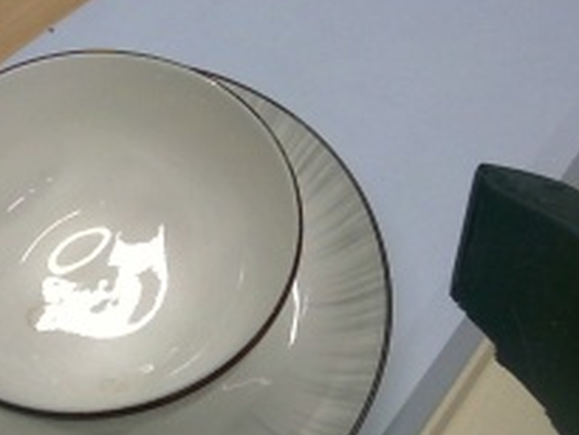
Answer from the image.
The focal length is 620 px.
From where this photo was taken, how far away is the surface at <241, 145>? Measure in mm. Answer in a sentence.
In camera coordinates, the surface at <241, 145> has a depth of 193mm.
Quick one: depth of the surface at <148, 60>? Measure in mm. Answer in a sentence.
The surface at <148, 60> lies at roughly 192mm from the camera.
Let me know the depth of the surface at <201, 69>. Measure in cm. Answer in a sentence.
From the viewpoint of this photo, the surface at <201, 69> is 28.9cm away.
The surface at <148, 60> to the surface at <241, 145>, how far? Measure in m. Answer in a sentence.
The distance of the surface at <148, 60> from the surface at <241, 145> is about 0.041m.
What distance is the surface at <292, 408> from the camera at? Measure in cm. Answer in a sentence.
From the viewpoint of this photo, the surface at <292, 408> is 20.4cm away.
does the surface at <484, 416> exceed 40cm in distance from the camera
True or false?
false
